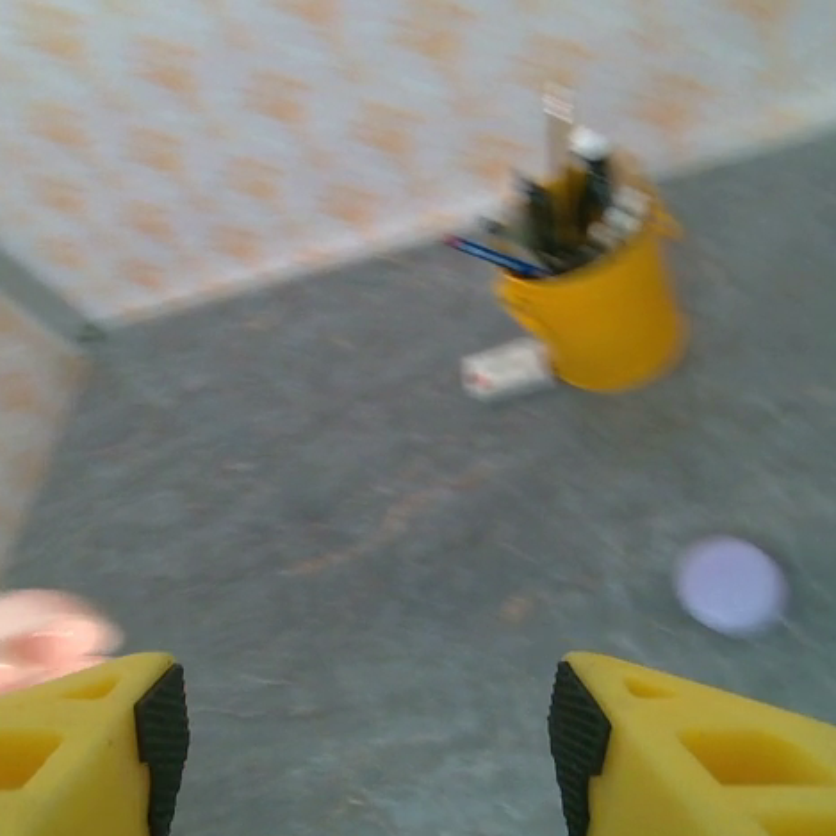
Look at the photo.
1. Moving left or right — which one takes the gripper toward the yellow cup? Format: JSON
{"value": "right"}
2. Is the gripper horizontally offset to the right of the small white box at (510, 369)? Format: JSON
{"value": false}
